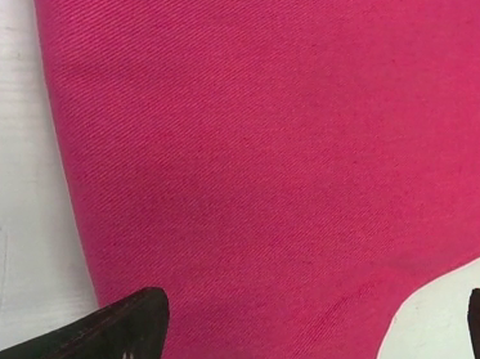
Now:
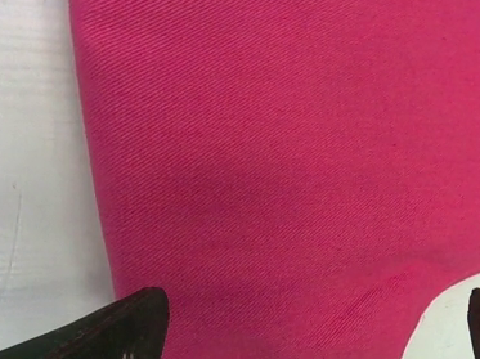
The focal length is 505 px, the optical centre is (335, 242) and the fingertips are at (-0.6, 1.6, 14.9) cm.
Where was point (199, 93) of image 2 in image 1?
[169, 129]
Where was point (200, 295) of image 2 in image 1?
[182, 315]
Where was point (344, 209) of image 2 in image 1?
[311, 225]
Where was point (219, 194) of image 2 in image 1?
[193, 222]
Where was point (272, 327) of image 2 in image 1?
[252, 340]
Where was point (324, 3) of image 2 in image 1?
[279, 37]
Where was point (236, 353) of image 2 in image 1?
out of view
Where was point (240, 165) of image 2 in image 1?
[211, 193]
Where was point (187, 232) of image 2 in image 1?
[166, 259]
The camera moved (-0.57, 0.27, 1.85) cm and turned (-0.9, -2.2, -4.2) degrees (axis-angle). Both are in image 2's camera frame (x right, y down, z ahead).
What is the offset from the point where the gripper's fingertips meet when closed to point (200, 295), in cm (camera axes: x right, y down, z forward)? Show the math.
In image 1: (182, 315)
Lens distortion: small
Without the rotation = (182, 315) rotated by (0.9, 2.2, 4.2) degrees = (199, 296)
Shift in x = 199 - 200 = -1 px, too small to triangulate
Depth ≈ 20.6 cm
Right of the camera = (x - centre x) * depth / focal length = (200 - 335) * 20.6 / 505 = -5.5 cm
Down from the camera = (y - centre y) * depth / focal length = (295 - 242) * 20.6 / 505 = 2.2 cm
Offset = (right, down, depth) - fingertips = (-5.5, 2.2, 20.6) - (-0.6, 1.6, 14.9) = (-4.9, 0.6, 5.7) cm
If I closed now, would that point be between the fingertips? no
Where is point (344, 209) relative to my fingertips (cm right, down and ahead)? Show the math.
In image 1: (311, 225)
Lens distortion: small
Without the rotation = (311, 225) rotated by (0.9, 2.2, 4.2) degrees = (332, 216)
Shift in x = 332 - 344 = -12 px
Pixels from centre = 332 - 335 = -3 px
Depth = (focal length * move right - pixels from centre * move ahead) / shift = (505 * (-0.57) - (-3) * 1.85) / (-12) = (-287.85 - (-5.55)) / (-12) = -282.3 / (-12) = 23.5 cm
Right of the camera = (x - centre x) * depth / focal length = (344 - 335) * 23.5 / 505 = 0.4 cm
Down from the camera = (y - centre y) * depth / focal length = (209 - 242) * 23.5 / 505 = -1.5 cm
Offset = (right, down, depth) - fingertips = (0.4, -1.5, 23.5) - (-0.6, 1.6, 14.9) = (1.0, -3.1, 8.6) cm
If I closed now, would that point be between the fingertips? no
